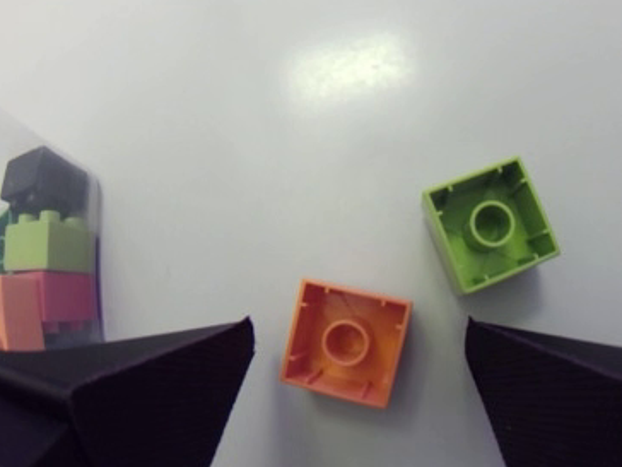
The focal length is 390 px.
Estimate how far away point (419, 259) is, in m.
0.128
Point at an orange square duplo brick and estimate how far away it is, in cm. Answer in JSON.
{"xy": [349, 324], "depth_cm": 10.7}
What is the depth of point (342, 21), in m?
0.147
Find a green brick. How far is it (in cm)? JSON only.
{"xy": [50, 242], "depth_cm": 11.3}
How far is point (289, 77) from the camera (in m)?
0.145
